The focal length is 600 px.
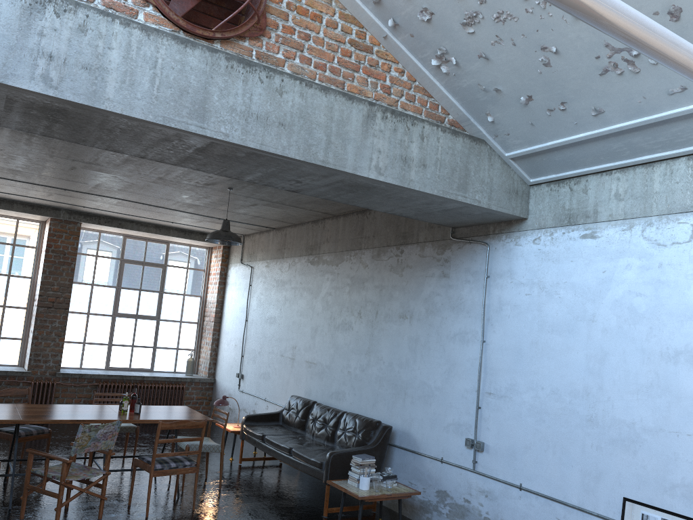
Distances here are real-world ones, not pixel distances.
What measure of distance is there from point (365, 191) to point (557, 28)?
6.93 feet

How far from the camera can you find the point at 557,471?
5.46 m

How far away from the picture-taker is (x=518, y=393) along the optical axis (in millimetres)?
5953

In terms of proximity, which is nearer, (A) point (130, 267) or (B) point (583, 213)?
(B) point (583, 213)

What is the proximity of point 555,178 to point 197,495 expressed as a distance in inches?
213

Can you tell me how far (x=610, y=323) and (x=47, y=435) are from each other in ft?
22.3

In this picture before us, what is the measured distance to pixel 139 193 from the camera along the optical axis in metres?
9.24

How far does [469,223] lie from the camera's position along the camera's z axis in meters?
6.72

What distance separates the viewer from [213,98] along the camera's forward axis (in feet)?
14.4

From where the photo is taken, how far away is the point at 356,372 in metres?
8.38

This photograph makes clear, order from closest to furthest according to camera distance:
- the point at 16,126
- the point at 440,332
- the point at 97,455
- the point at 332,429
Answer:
the point at 16,126, the point at 440,332, the point at 332,429, the point at 97,455

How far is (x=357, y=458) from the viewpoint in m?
6.59

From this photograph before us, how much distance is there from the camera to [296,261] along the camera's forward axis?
10409 mm

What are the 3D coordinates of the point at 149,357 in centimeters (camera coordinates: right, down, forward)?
(-425, 211, 1296)

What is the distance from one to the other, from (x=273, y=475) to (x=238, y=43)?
19.8 feet

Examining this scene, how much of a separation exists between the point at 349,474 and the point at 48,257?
7.72 metres

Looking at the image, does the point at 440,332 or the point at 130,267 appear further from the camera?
the point at 130,267

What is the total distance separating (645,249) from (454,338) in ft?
7.93

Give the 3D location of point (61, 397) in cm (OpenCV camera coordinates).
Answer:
(-536, 259, 1131)

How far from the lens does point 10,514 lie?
5969 mm

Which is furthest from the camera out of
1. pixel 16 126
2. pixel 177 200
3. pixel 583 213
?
pixel 177 200

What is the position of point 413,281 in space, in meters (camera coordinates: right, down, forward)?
(0.85, 0.27, 7.61)
